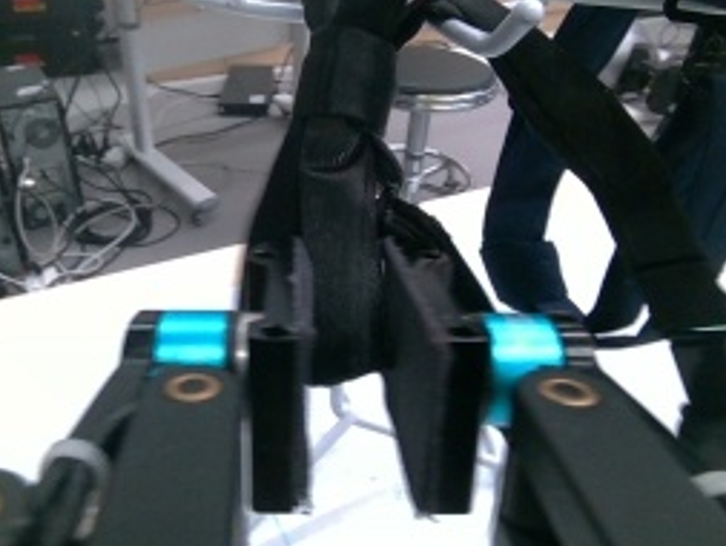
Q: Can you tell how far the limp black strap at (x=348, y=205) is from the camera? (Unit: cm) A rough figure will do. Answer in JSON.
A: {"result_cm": 9}
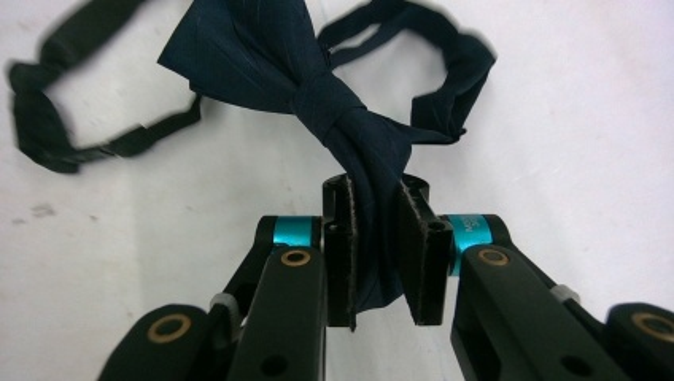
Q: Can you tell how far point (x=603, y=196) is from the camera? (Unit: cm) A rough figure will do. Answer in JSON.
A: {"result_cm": 15}
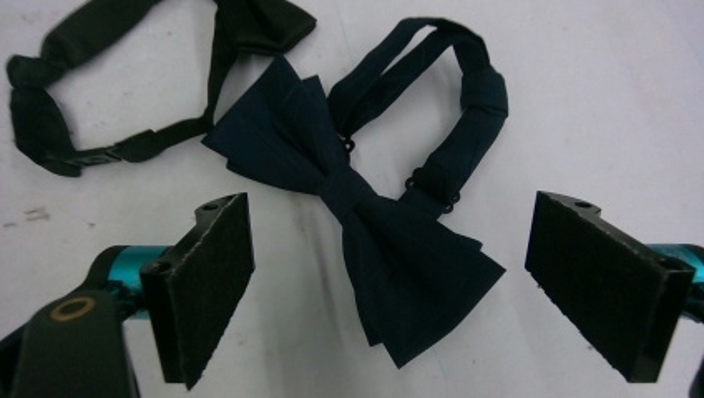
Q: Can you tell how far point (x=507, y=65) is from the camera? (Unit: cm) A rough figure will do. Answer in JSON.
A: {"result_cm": 18}
